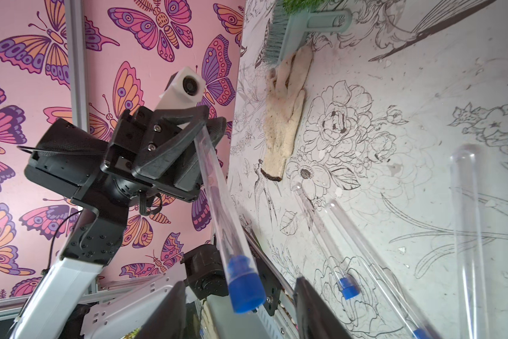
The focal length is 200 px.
How far forward is the glove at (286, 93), measured from the fingertips along where the gripper points?
1: 309 mm
2: 119 mm
3: 192 mm

1: 309 mm

how should u move the fingers to reach the test tube at (242, 278) (side, height, depth)
(Unit: millimeters)

right by 0 mm, up by 11 mm, back by 1 mm

Tell me if the glove is further right than the fingers.
1: No
2: Yes

2: Yes

